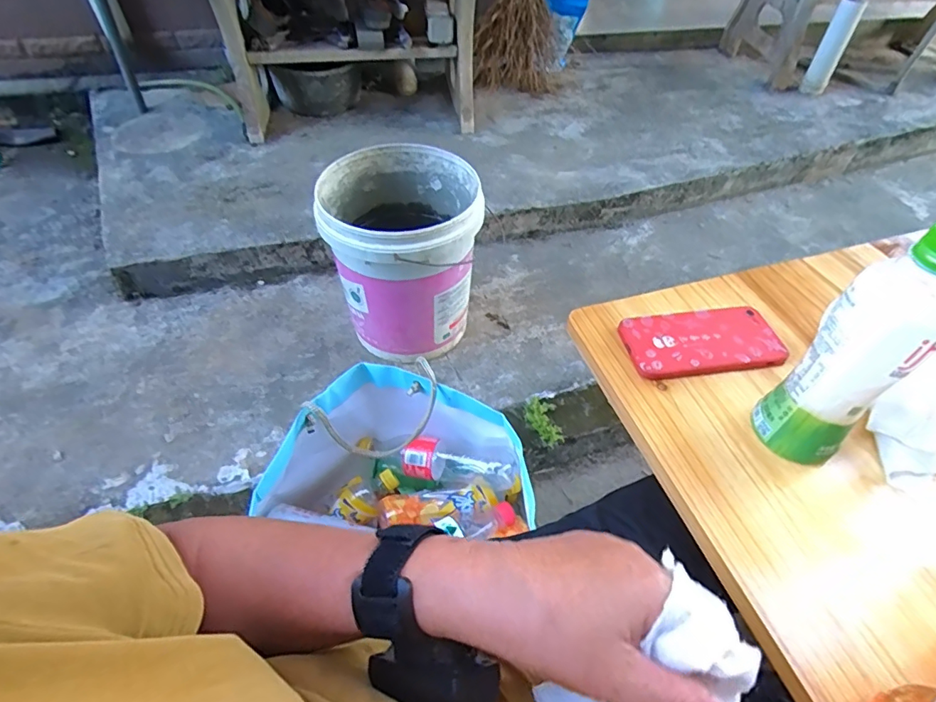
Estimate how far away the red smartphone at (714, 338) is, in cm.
45.7
